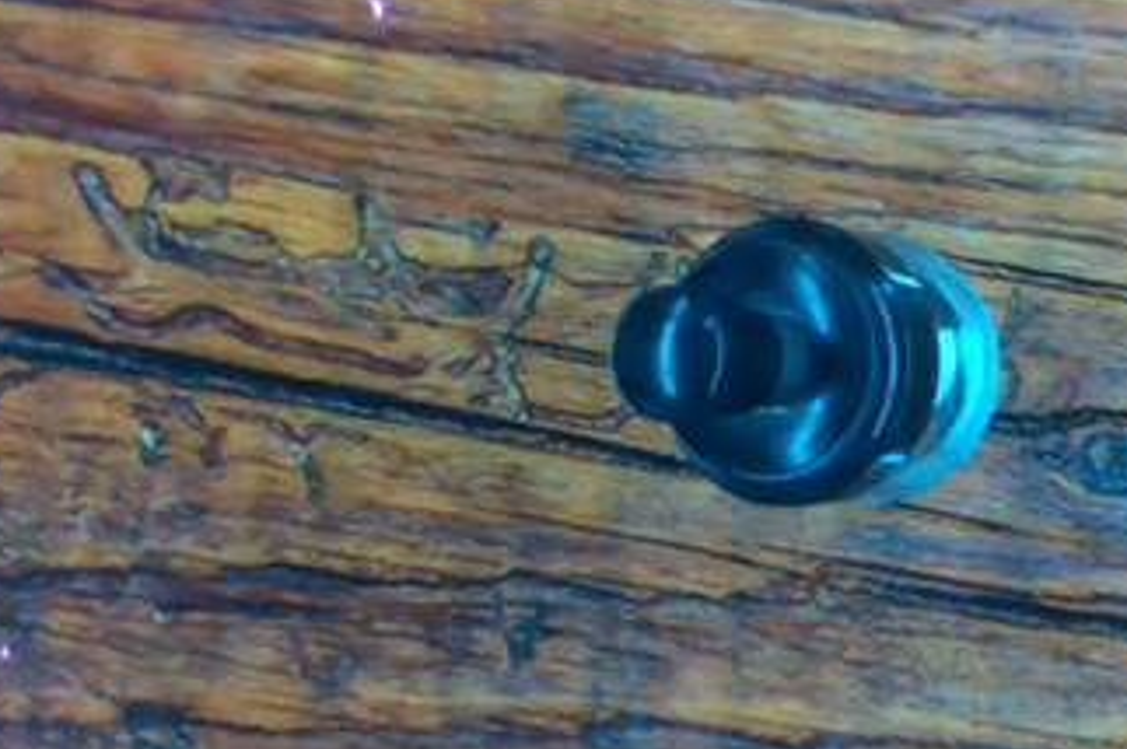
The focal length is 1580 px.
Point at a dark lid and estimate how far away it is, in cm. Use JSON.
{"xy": [761, 355], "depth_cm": 33.5}
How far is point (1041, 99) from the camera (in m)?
0.468
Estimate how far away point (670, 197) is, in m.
0.462
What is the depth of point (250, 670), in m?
0.454
